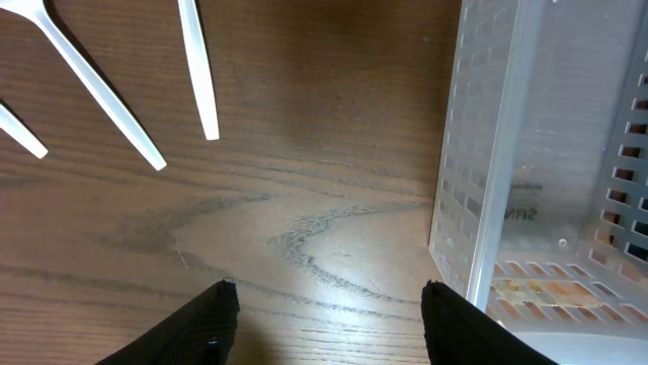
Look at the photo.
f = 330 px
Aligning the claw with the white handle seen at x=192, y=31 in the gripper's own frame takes 3 inches to the left and 3 inches up.
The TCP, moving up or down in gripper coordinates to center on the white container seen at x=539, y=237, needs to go 2 inches down.
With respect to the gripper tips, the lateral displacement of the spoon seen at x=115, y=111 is 5 inches to the left.
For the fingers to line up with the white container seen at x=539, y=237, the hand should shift 6 inches to the right.
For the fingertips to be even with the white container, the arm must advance 4 inches.
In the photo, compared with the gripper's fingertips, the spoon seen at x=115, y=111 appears higher.
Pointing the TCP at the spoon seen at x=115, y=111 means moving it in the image up.
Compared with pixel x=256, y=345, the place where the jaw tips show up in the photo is higher.
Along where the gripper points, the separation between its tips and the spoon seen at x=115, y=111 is 5 inches.
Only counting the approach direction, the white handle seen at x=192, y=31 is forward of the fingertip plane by 5 inches.
